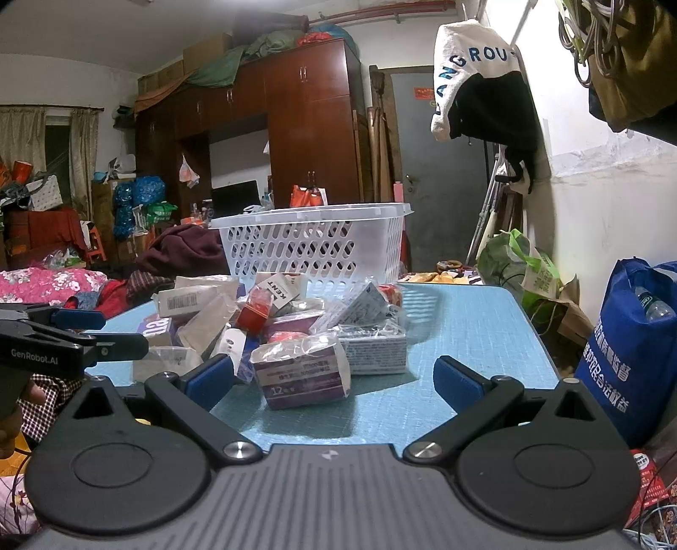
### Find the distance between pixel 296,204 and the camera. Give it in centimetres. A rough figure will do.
approximately 261 cm

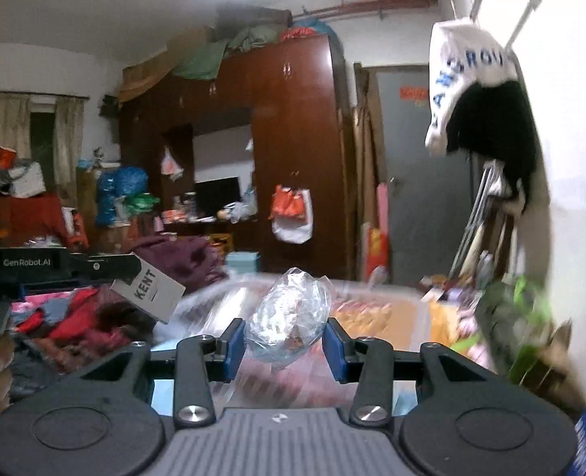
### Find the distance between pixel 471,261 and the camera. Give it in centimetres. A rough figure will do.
approximately 152 cm

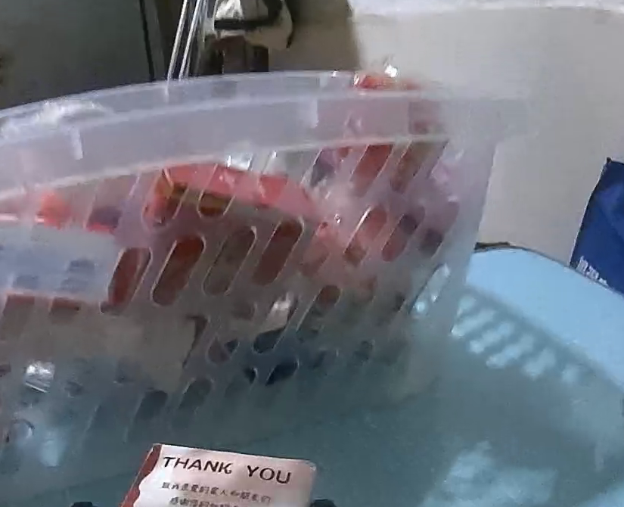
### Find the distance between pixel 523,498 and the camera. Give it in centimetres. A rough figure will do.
approximately 19 cm

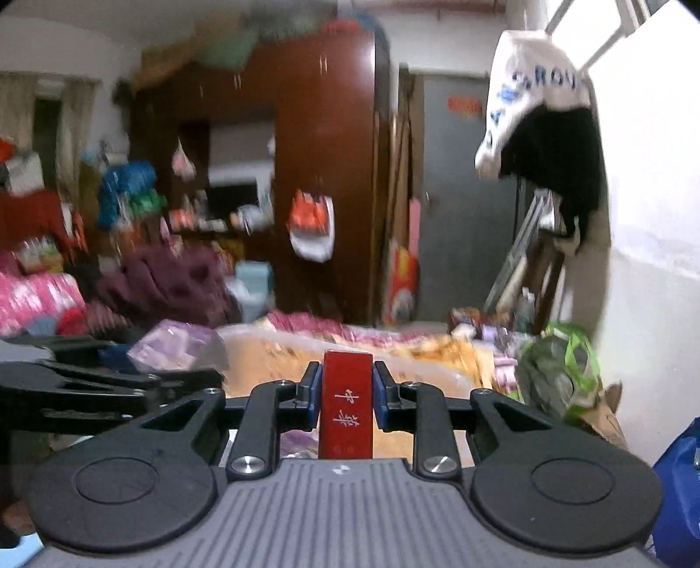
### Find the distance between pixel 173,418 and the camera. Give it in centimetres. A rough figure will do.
approximately 8 cm

